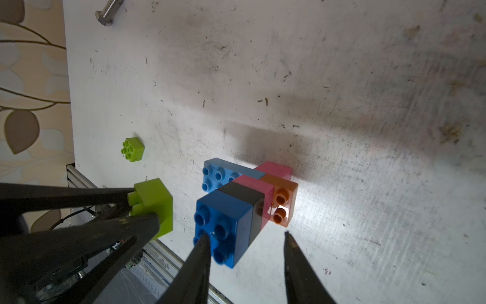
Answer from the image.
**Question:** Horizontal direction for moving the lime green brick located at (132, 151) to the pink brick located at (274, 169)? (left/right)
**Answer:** right

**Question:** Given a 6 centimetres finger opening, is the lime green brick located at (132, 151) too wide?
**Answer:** no

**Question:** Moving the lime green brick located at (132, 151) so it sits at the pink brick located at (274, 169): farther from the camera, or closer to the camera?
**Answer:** closer

